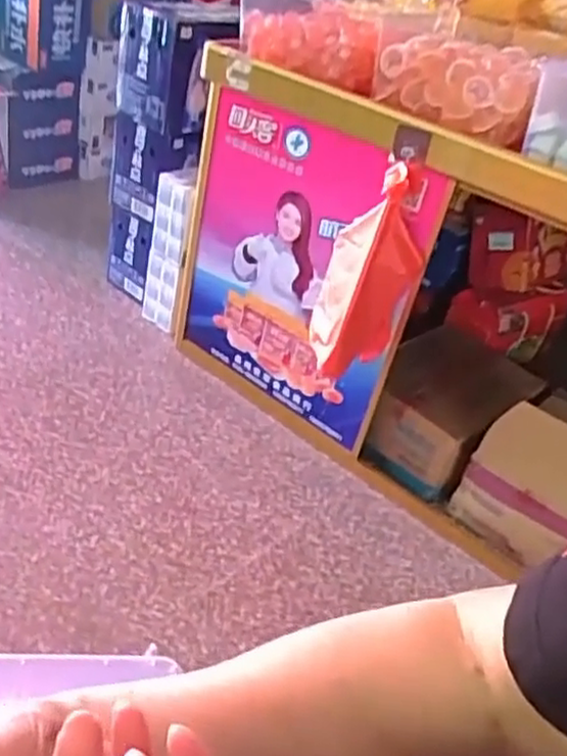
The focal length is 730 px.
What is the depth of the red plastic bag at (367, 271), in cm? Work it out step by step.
Opposite edges: (409, 170), (316, 369)
True span ~ 40.7 cm
Span in pixels = sqrt((409 - 316)**2 + (369 - 170)**2) = 220 px
Depth = focal length * true span / span in pixels = 730 * 40.7 / 220 = 135.1 cm
